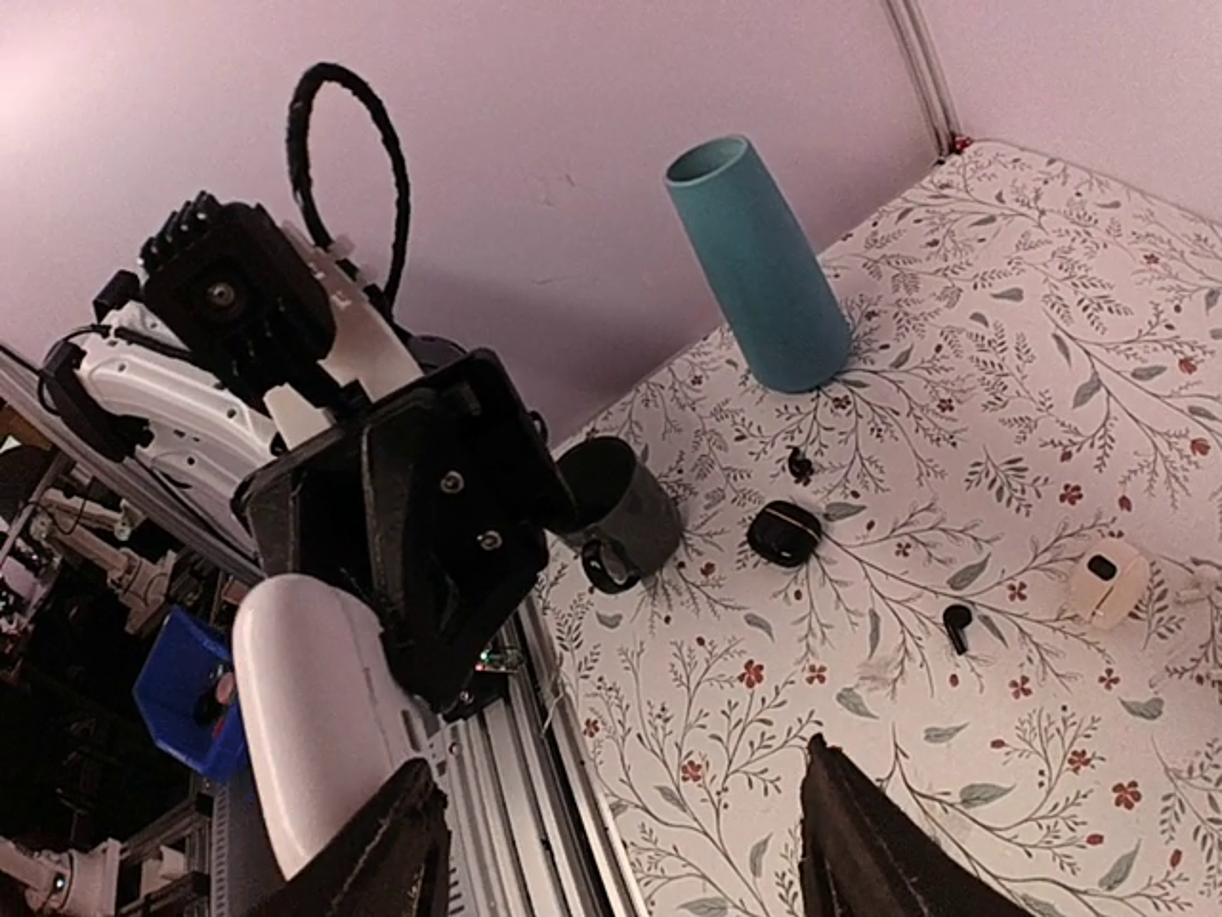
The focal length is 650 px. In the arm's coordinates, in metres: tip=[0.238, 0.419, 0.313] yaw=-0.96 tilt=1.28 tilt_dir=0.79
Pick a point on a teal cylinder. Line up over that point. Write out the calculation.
Teal cylinder: at (774, 295)
Going straight down, the gripper lands at: (908, 889)
Error right in the image ≈ 0.031 m, after correcting for the viewing angle (in raw pixels, the point is left of the landing spot)
Error up in the image ≈ 0.398 m
Image right, in the arm's axes = (cos(yaw), sin(yaw)) = (cos(-0.96), sin(-0.96)) = (0.574, -0.819)
Image up, in the arm's axes = (-sin(yaw), cos(yaw)) = (0.819, 0.574)
Move = error right × image right + error up × image up = 0.031 × (0.574, -0.819) + 0.398 × (0.819, 0.574) = (0.344, 0.203) m
Goal = tip + move = (0.238, 0.419) + (0.344, 0.203) = (0.582, 0.622) m
Distance to move = √(0.344² + 0.203²) = 0.399 m
Lined up before moving (within 0.02 m)? 0.399 ≥ 0.02, so no
